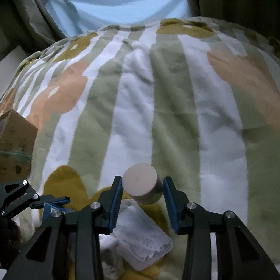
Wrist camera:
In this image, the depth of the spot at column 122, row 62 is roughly 26.2cm.
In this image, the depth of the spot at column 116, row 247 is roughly 11.5cm.
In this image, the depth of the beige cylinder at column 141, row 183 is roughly 9.8cm.
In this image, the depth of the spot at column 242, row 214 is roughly 10.1cm.
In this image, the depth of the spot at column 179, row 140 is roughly 17.5cm.
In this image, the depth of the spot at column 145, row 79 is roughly 22.5cm.
